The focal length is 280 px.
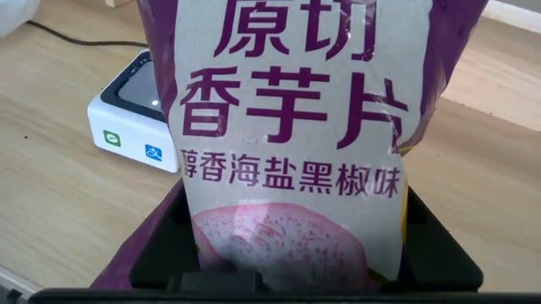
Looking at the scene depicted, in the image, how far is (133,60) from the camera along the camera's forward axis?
29.2 cm

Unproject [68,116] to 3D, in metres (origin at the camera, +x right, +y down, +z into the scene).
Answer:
(-0.225, -0.040, 0.310)

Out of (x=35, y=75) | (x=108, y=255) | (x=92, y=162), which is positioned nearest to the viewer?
(x=108, y=255)

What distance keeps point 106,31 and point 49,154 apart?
27.0 centimetres

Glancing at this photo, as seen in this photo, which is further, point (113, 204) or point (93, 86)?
point (93, 86)

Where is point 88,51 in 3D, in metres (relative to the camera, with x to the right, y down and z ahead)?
(-0.263, -0.145, 0.400)

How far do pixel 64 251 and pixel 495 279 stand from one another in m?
0.396

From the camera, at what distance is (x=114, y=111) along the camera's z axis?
250mm

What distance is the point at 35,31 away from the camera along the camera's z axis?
41.2 centimetres

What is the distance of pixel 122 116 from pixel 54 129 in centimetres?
10.7

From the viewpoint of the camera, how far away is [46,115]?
0.306 meters

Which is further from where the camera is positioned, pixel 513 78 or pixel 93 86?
pixel 513 78

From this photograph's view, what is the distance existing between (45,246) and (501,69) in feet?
2.078

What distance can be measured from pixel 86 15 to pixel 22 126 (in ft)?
0.931

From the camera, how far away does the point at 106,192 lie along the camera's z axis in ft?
0.842

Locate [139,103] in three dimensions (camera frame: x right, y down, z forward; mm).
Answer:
(-122, -45, 260)

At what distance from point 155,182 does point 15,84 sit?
22.8 cm

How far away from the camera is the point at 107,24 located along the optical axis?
46.4 centimetres

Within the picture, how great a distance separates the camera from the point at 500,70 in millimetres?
445

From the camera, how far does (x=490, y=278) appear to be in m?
0.274

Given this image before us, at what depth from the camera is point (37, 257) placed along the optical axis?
21.3 cm

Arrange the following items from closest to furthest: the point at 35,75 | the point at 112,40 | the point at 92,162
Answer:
1. the point at 92,162
2. the point at 35,75
3. the point at 112,40

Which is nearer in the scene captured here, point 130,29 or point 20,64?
point 20,64
